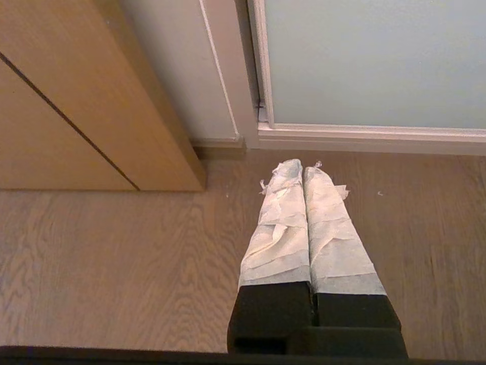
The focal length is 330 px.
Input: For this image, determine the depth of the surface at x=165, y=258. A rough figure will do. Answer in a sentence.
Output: The camera is separated from the surface at x=165, y=258 by 762 millimeters.
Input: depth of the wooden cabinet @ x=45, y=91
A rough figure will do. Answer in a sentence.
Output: From the lens, the wooden cabinet @ x=45, y=91 is about 493 millimeters away.
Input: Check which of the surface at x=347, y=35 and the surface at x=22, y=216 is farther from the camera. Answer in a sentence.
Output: Of the pair the surface at x=347, y=35 and the surface at x=22, y=216, the one farther out is the surface at x=22, y=216.
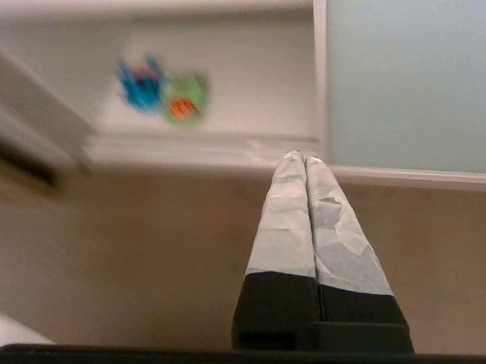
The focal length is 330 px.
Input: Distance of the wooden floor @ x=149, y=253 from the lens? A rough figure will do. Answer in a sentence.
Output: The wooden floor @ x=149, y=253 is at a depth of 1006 millimeters.
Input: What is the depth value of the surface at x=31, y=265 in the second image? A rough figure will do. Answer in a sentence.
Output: The distance from the camera to the surface at x=31, y=265 in the second image comes out to 1079 millimeters.
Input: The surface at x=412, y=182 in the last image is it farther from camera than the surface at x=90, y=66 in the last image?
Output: no
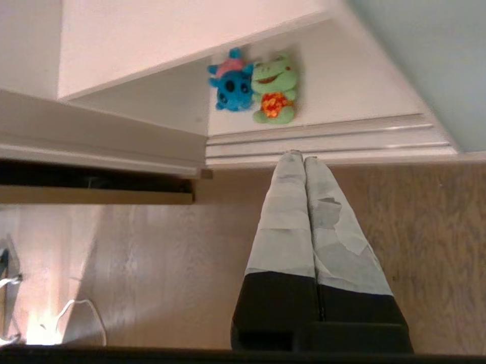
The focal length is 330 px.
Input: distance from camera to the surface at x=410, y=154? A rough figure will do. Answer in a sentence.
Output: The range from the camera to the surface at x=410, y=154 is 709 millimeters.
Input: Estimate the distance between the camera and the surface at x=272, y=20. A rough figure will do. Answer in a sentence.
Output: The camera is separated from the surface at x=272, y=20 by 391 millimeters.
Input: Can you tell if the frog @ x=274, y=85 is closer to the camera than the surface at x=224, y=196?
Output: yes
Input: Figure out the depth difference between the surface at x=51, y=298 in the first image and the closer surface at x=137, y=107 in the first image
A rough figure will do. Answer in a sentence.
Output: The additional distance from the camera to the surface at x=51, y=298 in the first image, beyond the surface at x=137, y=107 in the first image, is 254 millimeters.
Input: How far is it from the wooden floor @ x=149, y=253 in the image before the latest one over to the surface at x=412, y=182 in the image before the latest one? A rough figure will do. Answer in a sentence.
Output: Going straight from the wooden floor @ x=149, y=253 in the image before the latest one to the surface at x=412, y=182 in the image before the latest one covers 799 millimeters.
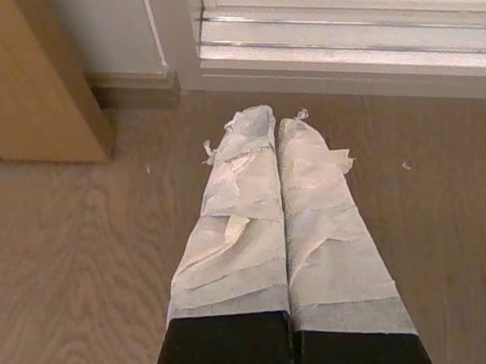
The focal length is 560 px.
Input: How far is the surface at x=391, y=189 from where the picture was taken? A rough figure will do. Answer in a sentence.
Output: The surface at x=391, y=189 lies at roughly 778 millimeters from the camera.
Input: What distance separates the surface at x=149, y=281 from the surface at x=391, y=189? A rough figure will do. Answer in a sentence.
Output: In the real scene, the surface at x=149, y=281 and the surface at x=391, y=189 are separated by 352 millimeters, point to point.
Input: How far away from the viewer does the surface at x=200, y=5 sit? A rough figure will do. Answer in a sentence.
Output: The estimated depth of the surface at x=200, y=5 from the camera is 791 millimeters.
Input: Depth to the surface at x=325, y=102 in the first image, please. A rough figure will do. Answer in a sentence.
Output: The distance between the lens and the surface at x=325, y=102 in the first image is 682 millimeters.
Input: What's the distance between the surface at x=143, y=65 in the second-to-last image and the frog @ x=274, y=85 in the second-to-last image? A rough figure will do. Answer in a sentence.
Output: distance from the surface at x=143, y=65 in the second-to-last image to the frog @ x=274, y=85 in the second-to-last image is roughly 397 millimeters
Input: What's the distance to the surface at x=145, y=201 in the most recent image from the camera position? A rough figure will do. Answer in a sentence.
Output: The image puts the surface at x=145, y=201 in the most recent image at a depth of 779 millimeters.
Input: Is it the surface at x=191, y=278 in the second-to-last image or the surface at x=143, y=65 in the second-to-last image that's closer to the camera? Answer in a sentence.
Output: Of the surface at x=191, y=278 in the second-to-last image and the surface at x=143, y=65 in the second-to-last image, nearest the camera position is the surface at x=143, y=65 in the second-to-last image.
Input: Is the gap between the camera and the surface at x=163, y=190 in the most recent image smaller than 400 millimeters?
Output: no
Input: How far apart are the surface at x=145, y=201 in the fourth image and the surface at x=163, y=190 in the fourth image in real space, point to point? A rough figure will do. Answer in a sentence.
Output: The 3D distance between the surface at x=145, y=201 in the fourth image and the surface at x=163, y=190 in the fourth image comes to 30 millimeters.
